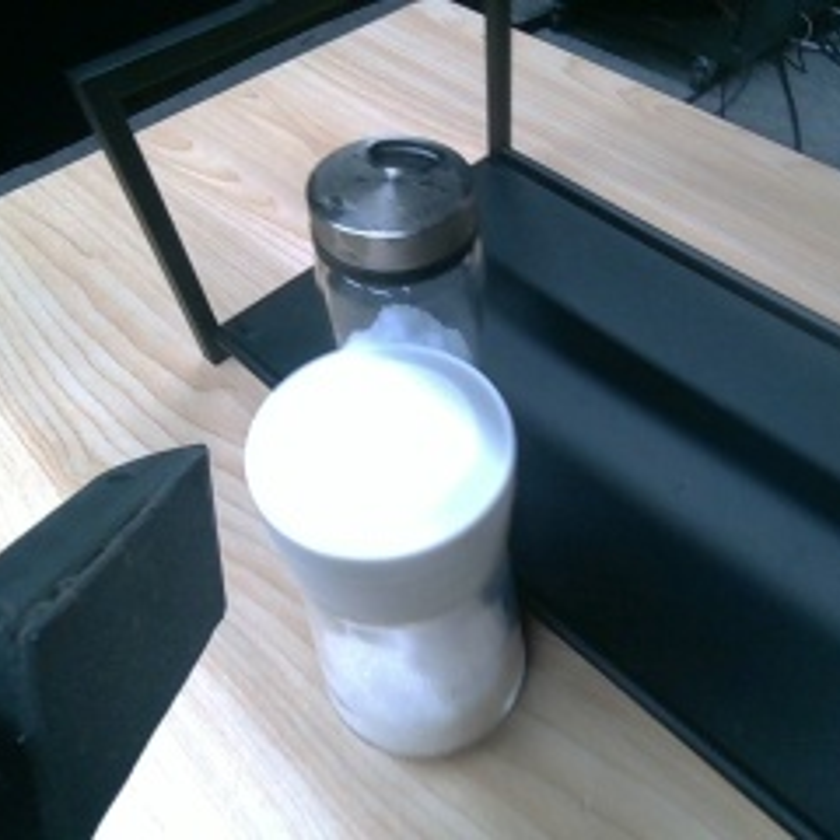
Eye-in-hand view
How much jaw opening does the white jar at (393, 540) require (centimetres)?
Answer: Best guess: 4.7cm.
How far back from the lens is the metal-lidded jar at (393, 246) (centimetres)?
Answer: Roughly 23.6cm.
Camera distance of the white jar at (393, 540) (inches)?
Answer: The camera is 5.8in from the white jar at (393, 540).
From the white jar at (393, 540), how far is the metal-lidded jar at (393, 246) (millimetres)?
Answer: Just about 118mm.
